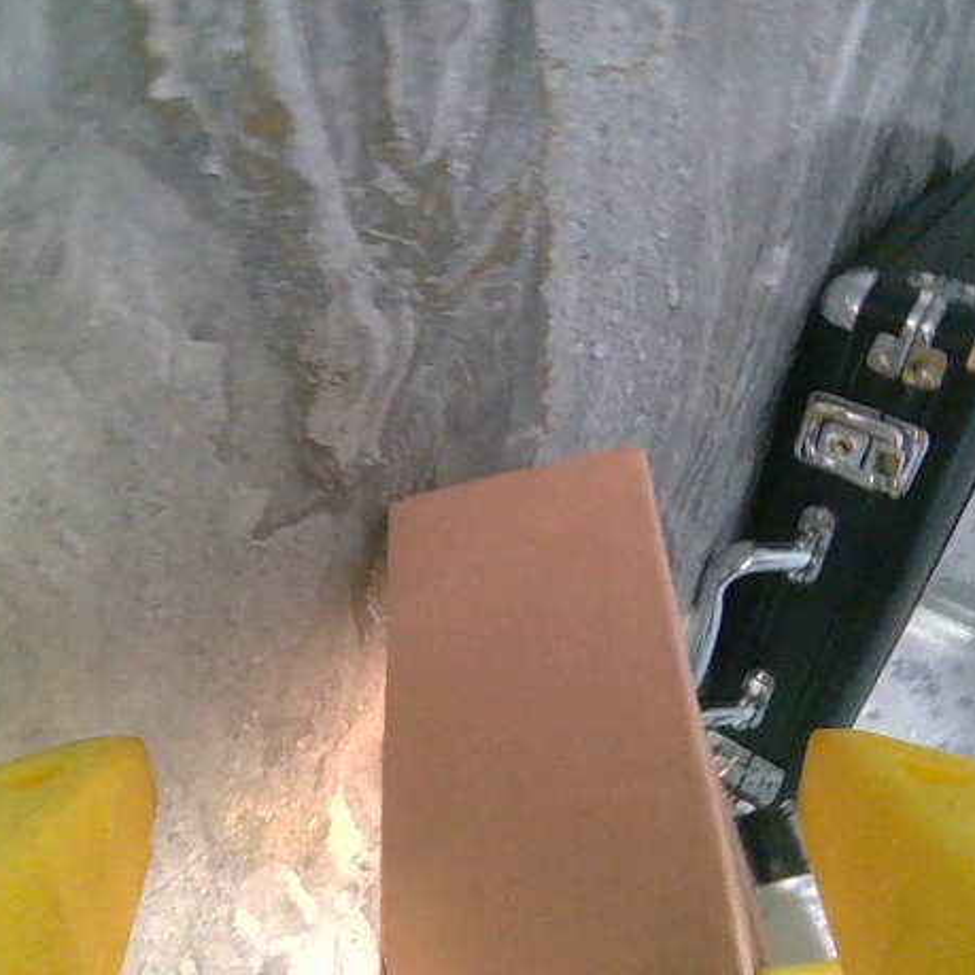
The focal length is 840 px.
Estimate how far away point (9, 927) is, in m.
0.066
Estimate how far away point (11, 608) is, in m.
0.085
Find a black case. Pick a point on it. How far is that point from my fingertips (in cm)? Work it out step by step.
Where the fingertips would meet: pixel (472, 780), depth ≈ 9.3 cm
Black case: pixel (929, 332), depth ≈ 25.6 cm
Forward = object depth − fingertip depth = 25.6 − 9.3 = 16.3 cm
Right of the fingertips ≈ 14.4 cm
Down from the fingertips ≈ -7.7 cm
Straight-line distance = √(forward² + right² + down²) = √(16.3² + 14.4² + (-7.7)²) = 23.1 cm
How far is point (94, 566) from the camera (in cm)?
9.1
